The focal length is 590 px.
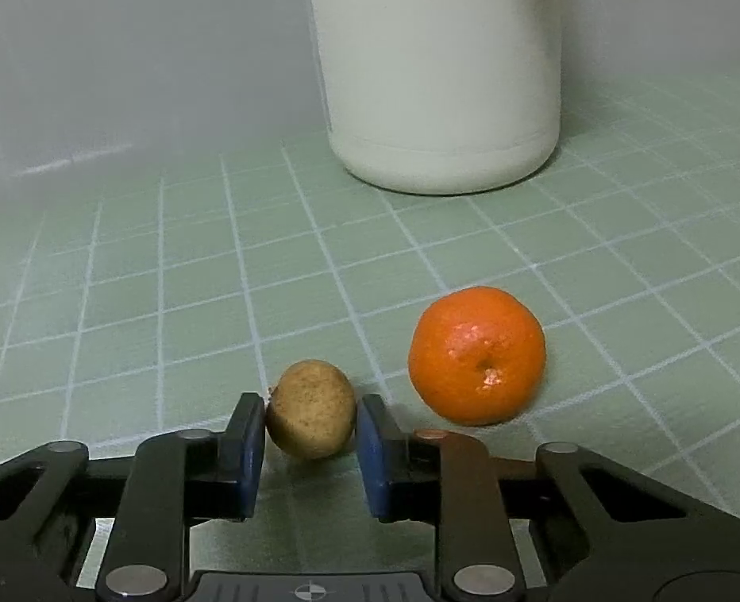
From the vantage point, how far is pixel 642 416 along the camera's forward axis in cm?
16.0

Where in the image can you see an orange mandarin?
[476, 365]

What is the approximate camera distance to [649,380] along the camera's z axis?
6.73 inches

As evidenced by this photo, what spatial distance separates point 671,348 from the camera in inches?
7.08

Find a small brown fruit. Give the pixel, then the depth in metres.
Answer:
[311,409], 0.142 metres

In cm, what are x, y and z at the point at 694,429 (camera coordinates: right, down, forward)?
(9.6, 3.8, 15.3)

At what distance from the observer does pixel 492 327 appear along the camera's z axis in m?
0.150

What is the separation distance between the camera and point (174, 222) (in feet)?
0.926

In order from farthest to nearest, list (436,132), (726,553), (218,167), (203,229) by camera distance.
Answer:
1. (218,167)
2. (203,229)
3. (436,132)
4. (726,553)

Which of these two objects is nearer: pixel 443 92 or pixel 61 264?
pixel 443 92

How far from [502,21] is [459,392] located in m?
0.160

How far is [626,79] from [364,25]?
0.821ft

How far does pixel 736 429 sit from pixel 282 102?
30.2 centimetres

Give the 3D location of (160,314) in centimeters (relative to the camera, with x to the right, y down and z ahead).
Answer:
(-8.2, 0.6, 22.4)

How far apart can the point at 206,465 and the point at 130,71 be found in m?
0.294

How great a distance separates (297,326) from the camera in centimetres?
21.1

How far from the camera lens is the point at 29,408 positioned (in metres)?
0.185

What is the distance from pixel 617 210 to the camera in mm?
249

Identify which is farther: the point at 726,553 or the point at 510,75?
the point at 510,75
